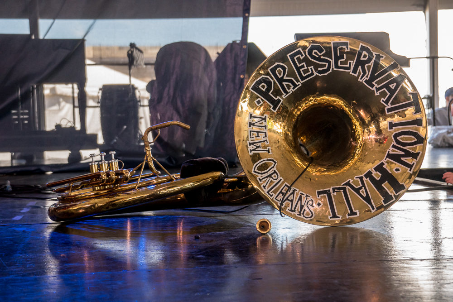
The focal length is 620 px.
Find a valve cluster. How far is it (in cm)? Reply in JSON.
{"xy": [103, 163], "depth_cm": 225.5}
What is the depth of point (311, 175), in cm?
194.4
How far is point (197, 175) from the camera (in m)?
2.161
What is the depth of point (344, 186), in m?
1.924
